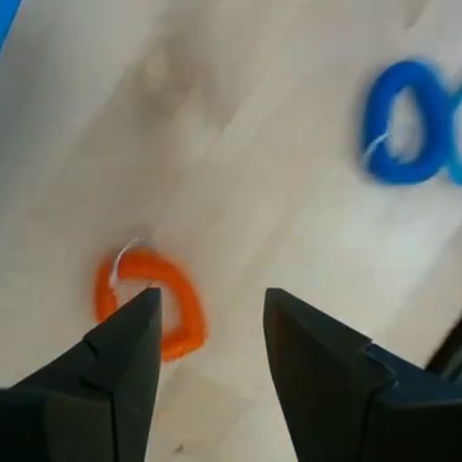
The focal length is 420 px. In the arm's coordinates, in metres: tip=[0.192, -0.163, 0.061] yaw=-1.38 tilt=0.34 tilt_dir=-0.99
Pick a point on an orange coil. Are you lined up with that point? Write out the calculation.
Orange coil: pixel (141, 265)
Where the gripper would land: (145, 244)
Error right in the picture ≈ -0.002 m
Error up in the picture ≈ -0.008 m
Picture right, in the arm's axes = (cos(yaw), sin(yaw)) = (cos(-1.38), sin(-1.38)) = (0.190, -0.982)
Picture up, in the arm's axes = (-sin(yaw), cos(yaw)) = (0.982, 0.190)
Move = error right × picture right + error up × picture up = -0.002 × (0.190, -0.982) + (-0.008) × (0.982, 0.190) = (-0.008, 0.000) m
Target = tip + move = (0.192, -0.163) + (-0.008, 0.000) = (0.184, -0.163) m
Length of the move = √((-0.008)² + 0.000²) = 0.008 m
Lined up (within 0.02 m)? 0.008 < 0.02, so yes
